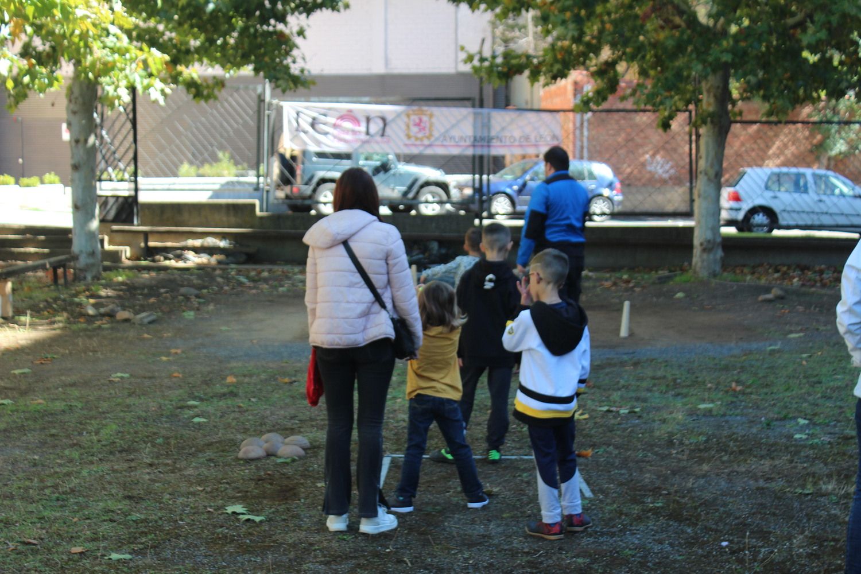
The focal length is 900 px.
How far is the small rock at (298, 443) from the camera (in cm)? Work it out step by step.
Opposite edges: (284, 439), (311, 446)
Physical size ≈ 16.9 cm
Apparent size = √((311 − 284)² + (446 − 439)²) = 28 px
Distance from the camera = focal length × physical size ÷ apparent size = 900 × 16.9 ÷ 28 = 543.2 cm
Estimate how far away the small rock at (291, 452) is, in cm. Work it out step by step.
Opposite edges: (276, 453), (305, 453)
Physical size ≈ 17.2 cm
Apparent size = 305 − 276 = 29 px
Distance from the camera = focal length × physical size ÷ apparent size = 900 × 17.2 ÷ 29 = 533.8 cm
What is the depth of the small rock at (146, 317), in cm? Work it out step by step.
Opposite edges: (132, 321), (157, 317)
Physical size ≈ 28.8 cm
Apparent size = √((157 − 132)² + (321 − 317)²) = 25 px
Distance from the camera = focal length × physical size ÷ apparent size = 900 × 28.8 ÷ 25 = 1036.8 cm
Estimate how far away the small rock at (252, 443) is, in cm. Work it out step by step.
Opposite edges: (240, 445), (264, 442)
Physical size ≈ 14.9 cm
Apparent size = √((264 − 240)² + (445 − 442)²) = 24 px
Distance from the camera = focal length × physical size ÷ apparent size = 900 × 14.9 ÷ 24 = 558.8 cm
